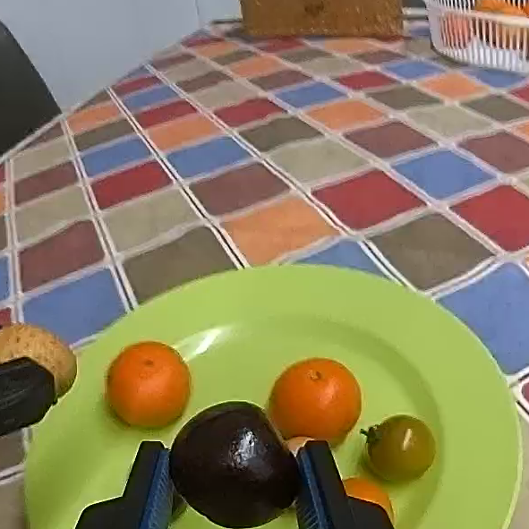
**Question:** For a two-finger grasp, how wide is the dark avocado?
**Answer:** approximately 2.6 centimetres

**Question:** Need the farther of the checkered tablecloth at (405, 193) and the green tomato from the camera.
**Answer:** the checkered tablecloth

